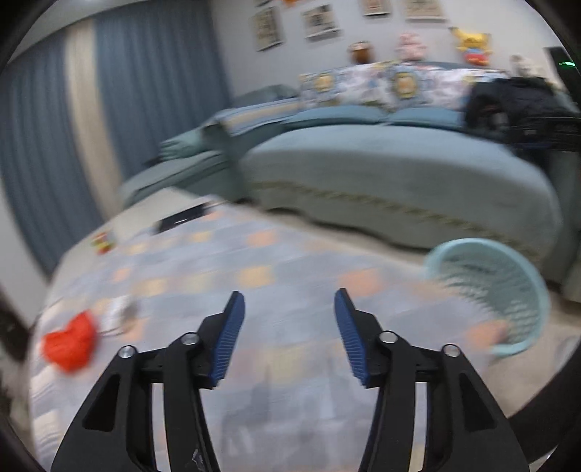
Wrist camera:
Can you tell me whether the spot at pixel (337, 82) or the spot at pixel (133, 320) is closer to the camera? spot at pixel (133, 320)
Can you tell me whether the spot at pixel (121, 373) or the silver wrapper at (119, 312) is closer to the camera? spot at pixel (121, 373)
Can you tell me whether the patterned tablecloth at (225, 275) or the spot at pixel (227, 55) is closer to the camera? patterned tablecloth at (225, 275)
Please tell me the depth of the spot at pixel (243, 55) as seen from the camera. Use m. Number only. 1.734
Is the spot at pixel (162, 92) more distant from the camera than 3 m? No.
Where along the depth axis is the spot at pixel (276, 51), counting from the camera? Use m. Number only. 1.514
